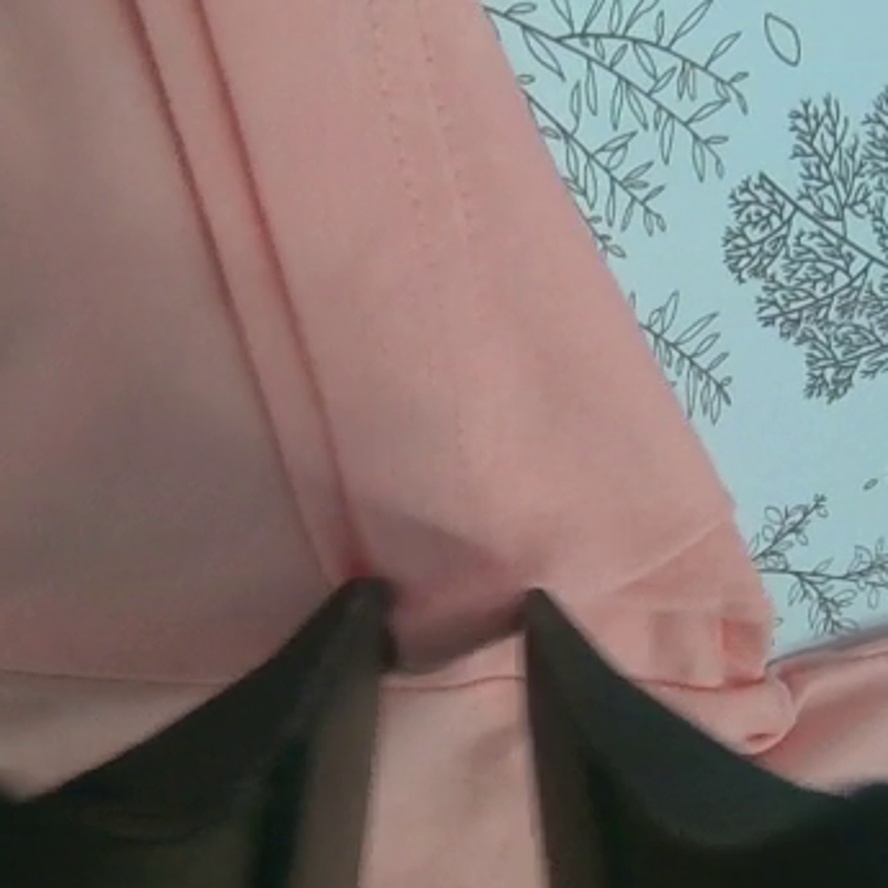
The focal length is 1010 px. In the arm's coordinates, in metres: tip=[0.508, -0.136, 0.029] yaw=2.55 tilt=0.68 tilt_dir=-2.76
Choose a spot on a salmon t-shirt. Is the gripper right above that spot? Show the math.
Salmon t-shirt: at (39, 245)
Spot straight below the gripper: (432, 593)
Gap right in the image: about -0.049 m
Gap up in the image: about 0.053 m
Image right, in the arm's axes = (cos(yaw), sin(yaw)) = (cos(2.55), sin(2.55)) = (-0.830, 0.558)
Image up, in the arm's axes = (-sin(yaw), cos(yaw)) = (-0.558, -0.830)
Move = gap right * image right + gap up * image up = -0.049 * (-0.830, 0.558) + 0.053 * (-0.558, -0.830) = (0.011, -0.071) m
Target = tip + move = (0.508, -0.136) + (0.011, -0.071) = (0.519, -0.207) m
Length of the move = sqrt(0.011^2 + (-0.071)^2) = 0.072 m
Lined up (within 0.02 m)? 0.072 >= 0.02, so no
